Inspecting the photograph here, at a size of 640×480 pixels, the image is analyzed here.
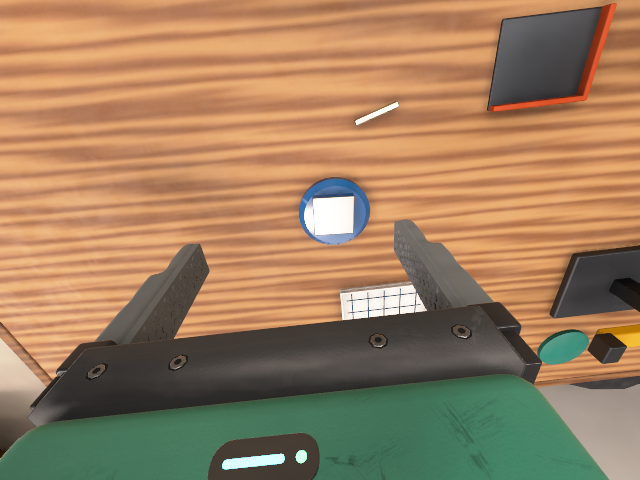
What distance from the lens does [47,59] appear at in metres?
0.329

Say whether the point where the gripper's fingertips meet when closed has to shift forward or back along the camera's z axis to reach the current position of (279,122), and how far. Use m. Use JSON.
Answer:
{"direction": "forward", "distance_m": 0.210}

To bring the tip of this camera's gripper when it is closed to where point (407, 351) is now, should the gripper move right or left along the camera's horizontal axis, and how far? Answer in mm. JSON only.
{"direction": "right", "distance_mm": 33}

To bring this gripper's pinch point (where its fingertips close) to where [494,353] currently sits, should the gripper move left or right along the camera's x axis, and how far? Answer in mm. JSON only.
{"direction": "right", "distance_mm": 52}

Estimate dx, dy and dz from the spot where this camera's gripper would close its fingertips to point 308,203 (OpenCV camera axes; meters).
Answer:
(-0.005, -0.058, 0.249)

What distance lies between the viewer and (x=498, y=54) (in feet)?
1.134

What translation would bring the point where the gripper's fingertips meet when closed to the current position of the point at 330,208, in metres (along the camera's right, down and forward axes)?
(0.027, -0.049, 0.238)

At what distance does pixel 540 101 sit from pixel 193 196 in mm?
490

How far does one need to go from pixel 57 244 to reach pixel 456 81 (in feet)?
2.080

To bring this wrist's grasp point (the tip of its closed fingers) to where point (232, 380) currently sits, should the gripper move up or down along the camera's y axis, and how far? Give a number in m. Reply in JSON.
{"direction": "down", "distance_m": 0.028}

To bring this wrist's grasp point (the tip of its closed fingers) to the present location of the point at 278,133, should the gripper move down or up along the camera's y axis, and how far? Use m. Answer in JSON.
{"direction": "up", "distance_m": 0.149}

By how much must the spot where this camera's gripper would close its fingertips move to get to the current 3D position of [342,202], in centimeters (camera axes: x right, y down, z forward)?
(4.4, -5.7, 23.4)

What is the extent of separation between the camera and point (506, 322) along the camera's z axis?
85 millimetres

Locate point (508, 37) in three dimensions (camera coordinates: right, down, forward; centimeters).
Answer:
(22.7, -24.4, 33.8)

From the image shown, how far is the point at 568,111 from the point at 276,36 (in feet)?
1.323

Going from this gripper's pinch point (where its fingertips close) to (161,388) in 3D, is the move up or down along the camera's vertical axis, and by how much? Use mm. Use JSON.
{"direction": "down", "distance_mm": 30}

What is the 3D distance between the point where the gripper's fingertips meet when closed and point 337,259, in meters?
0.324

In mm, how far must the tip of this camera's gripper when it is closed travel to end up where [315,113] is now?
269

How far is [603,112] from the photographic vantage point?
390 millimetres

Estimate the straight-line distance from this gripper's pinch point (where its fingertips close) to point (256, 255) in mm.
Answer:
323
